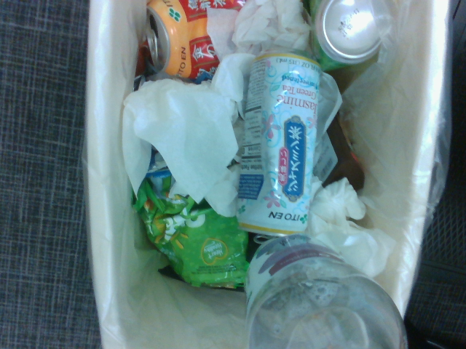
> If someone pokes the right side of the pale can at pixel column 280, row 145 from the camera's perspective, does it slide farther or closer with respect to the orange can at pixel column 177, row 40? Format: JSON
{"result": "closer"}
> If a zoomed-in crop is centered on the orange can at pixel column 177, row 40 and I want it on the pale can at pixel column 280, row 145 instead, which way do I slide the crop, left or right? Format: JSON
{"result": "right"}
